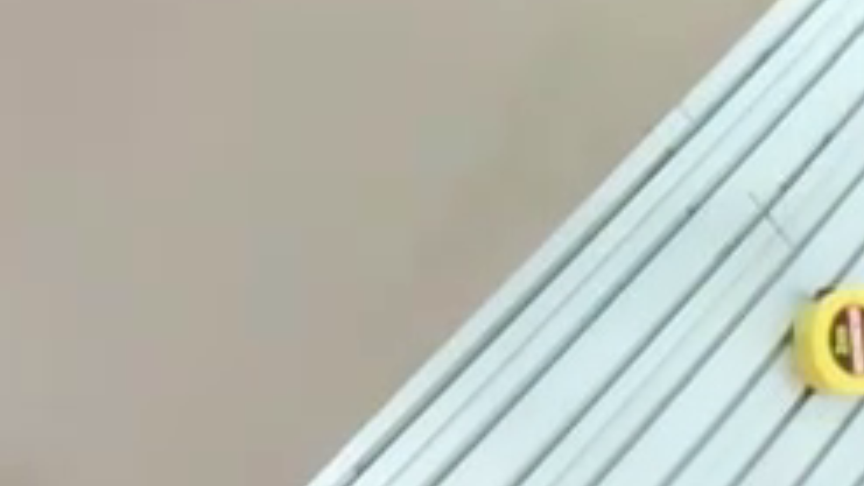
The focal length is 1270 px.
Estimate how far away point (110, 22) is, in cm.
43.0
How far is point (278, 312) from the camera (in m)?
0.439
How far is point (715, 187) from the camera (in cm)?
67.7
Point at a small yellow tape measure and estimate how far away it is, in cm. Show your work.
Location: (844, 333)
Edge pixels: (846, 288), (846, 393)
Apparent size = 393 − 288 = 105 px
True size ≈ 5.7 cm
Distance = focal length × true size / apparent size = 1270 × 5.7 / 105 = 68.9 cm
